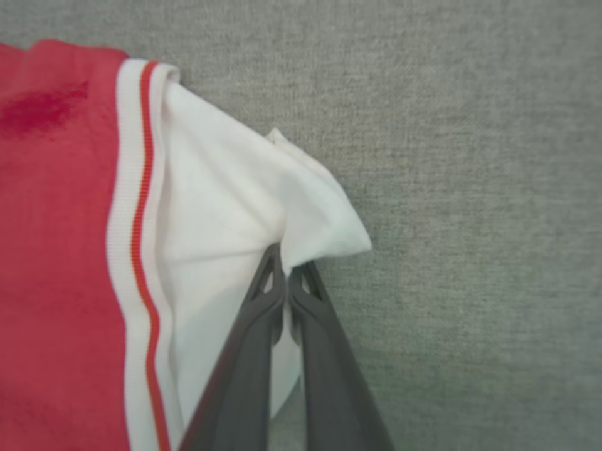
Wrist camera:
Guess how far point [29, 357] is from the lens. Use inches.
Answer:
That's 4.0 in.
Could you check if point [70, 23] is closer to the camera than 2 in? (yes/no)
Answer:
No
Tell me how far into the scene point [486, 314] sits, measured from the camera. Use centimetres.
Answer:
Roughly 9.3 cm from the viewpoint.
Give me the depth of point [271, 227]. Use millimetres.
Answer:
89 mm or so.
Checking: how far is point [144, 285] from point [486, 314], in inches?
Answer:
I'd say 4.0 in.
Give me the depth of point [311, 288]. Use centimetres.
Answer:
Estimated at 8.4 cm.
